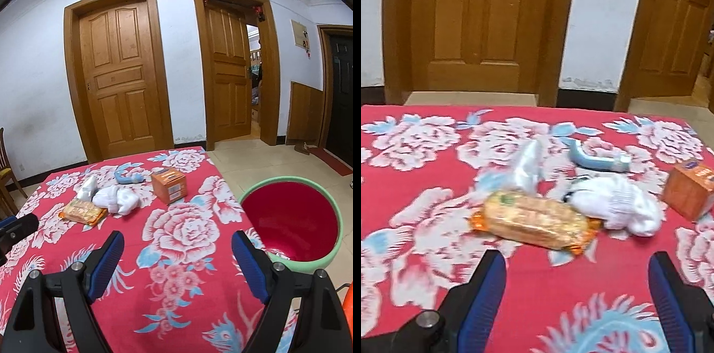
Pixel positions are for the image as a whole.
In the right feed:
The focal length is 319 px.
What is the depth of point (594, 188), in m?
0.273
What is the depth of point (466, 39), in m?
1.598
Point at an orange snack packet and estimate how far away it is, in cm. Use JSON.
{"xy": [535, 221], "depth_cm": 25.1}
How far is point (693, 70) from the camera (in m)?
2.268
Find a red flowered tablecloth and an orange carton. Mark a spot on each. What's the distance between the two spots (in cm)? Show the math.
Red flowered tablecloth: pixel (419, 299), depth ≈ 19.2 cm
Orange carton: pixel (692, 187), depth ≈ 30.2 cm
Offset across the image ≈ 23.8 cm
Depth offset = 30.2 - 19.2 = 11.0 cm
Total distance = sqrt(offset across the image^2 + depth offset^2) = sqrt(23.8^2 + 11.0^2) = 26.2 cm
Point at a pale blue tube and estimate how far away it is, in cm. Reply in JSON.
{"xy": [597, 159], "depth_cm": 35.5}
